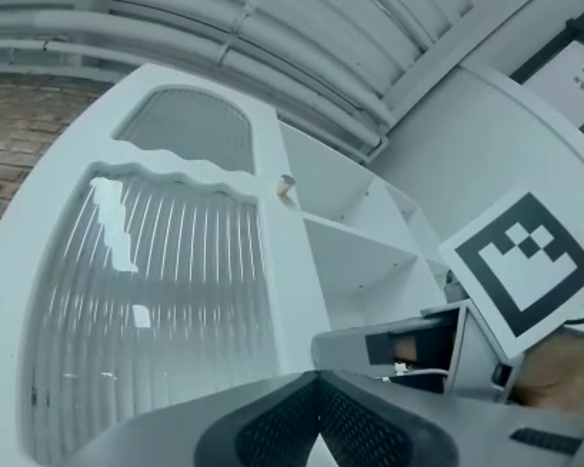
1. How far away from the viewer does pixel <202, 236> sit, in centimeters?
About 20.1 cm.
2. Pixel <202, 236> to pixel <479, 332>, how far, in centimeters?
About 21.9 cm.
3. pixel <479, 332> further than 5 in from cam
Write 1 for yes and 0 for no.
0
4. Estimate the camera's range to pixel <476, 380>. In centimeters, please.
About 6.5 cm.
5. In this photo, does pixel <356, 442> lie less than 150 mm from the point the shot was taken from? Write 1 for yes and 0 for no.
1
